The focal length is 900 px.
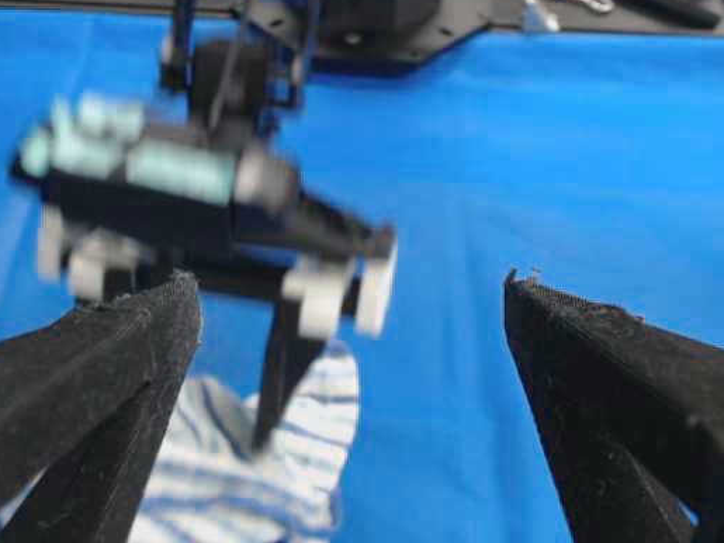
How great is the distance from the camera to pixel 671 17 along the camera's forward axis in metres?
0.756

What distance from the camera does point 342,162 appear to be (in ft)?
1.947

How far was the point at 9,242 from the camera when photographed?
1.718 ft

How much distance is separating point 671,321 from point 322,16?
329mm

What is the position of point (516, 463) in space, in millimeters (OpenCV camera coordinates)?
(76, 95, 445)

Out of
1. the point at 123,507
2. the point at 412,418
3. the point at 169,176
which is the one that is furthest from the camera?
the point at 412,418

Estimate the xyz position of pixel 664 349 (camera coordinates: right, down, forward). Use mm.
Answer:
(40, 10, 119)

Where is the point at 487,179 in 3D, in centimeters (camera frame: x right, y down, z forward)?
(8.2, -6.1, 59.1)

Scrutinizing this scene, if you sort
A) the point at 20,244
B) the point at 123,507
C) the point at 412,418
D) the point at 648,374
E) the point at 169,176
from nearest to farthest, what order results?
the point at 648,374
the point at 123,507
the point at 169,176
the point at 412,418
the point at 20,244

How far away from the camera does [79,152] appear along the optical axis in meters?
0.274

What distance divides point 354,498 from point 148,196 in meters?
0.208

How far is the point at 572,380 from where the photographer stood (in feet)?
0.430

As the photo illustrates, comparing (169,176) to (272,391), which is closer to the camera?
(169,176)

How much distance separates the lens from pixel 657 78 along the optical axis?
0.674 m

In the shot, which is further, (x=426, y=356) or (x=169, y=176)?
(x=426, y=356)

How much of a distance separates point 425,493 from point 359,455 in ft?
0.121

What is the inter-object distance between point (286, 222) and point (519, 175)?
13.17 inches

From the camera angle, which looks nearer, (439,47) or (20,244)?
(20,244)

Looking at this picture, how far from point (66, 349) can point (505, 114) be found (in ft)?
1.825

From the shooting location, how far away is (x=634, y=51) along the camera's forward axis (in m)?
0.682

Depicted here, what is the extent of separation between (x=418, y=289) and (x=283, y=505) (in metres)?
0.180

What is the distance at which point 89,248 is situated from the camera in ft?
1.064

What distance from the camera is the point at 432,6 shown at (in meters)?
0.681
